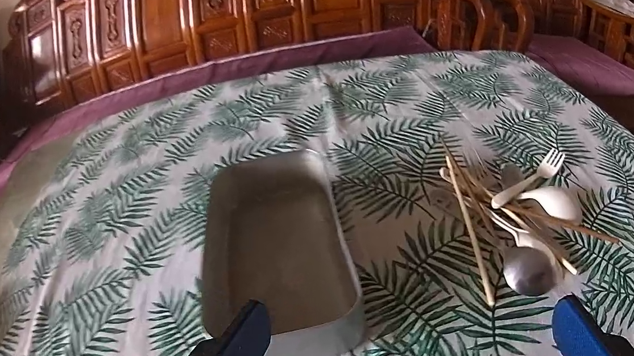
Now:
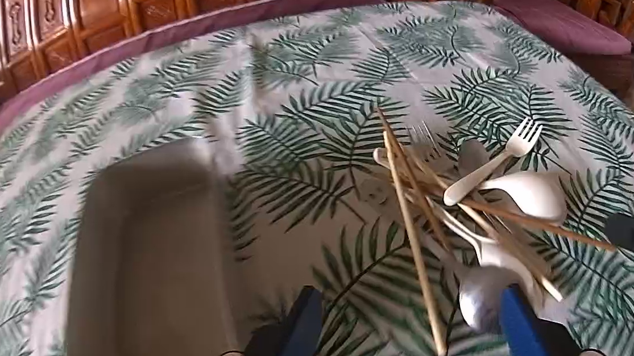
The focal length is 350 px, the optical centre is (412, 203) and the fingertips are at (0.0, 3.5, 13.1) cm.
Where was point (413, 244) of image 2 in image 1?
[471, 234]
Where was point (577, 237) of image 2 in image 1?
[590, 234]
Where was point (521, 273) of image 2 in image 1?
[547, 254]
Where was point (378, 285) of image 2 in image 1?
[445, 260]
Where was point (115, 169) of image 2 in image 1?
[238, 170]
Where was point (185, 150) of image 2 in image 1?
[298, 160]
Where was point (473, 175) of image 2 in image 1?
[512, 189]
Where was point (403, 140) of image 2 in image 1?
[461, 164]
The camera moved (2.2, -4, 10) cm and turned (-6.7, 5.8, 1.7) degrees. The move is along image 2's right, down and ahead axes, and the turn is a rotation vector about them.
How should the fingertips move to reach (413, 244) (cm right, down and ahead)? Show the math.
In image 1: (471, 234)
Lens distortion: small
Corrected for the turn = (471, 234) rotated by (6.7, -5.8, -1.7) degrees = (435, 192)
Parallax in y = 192 - 244 = -52 px
Pixels from centre = 192 - 203 = -11 px
Depth = (focal length · move down - pixels from centre · move ahead) / parallax = (350 · (-4) - (-11) · 10) / (-52) = (-1400 - (-110)) / (-52) = -1290 / (-52) = 24.8 cm
Right of the camera = (x - centre x) · depth / focal length = (413 - 412) · 24.8 / 350 = 0.1 cm
Down from the camera = (y - centre y) · depth / focal length = (244 - 203) · 24.8 / 350 = 2.9 cm
From the fingertips = (right, down, depth) - fingertips = (0.1, 2.9, 24.8) - (0.0, 3.5, 13.1) = (0.1, -0.6, 11.7) cm
Is that point where the fingertips would close? no
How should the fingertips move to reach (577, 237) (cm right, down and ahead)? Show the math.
In image 1: (590, 234)
Lens distortion: large, but it mostly cancels out here
Corrected for the turn = (590, 234) rotated by (6.7, -5.8, -1.7) degrees = (547, 188)
Parallax in y = 188 - 237 = -49 px
Pixels from centre = 188 - 203 = -15 px
Depth = (focal length · move down - pixels from centre · move ahead) / parallax = (350 · (-4) - (-15) · 10) / (-49) = (-1400 - (-150)) / (-49) = -1250 / (-49) = 25.5 cm
Right of the camera ≈ 13.1 cm
Down from the camera ≈ 2.7 cm
From the fingertips = (right, down, depth) - fingertips = (13.1, 2.7, 25.5) - (0.0, 3.5, 13.1) = (13.1, -0.8, 12.4) cm
Is that point where the fingertips would close? no
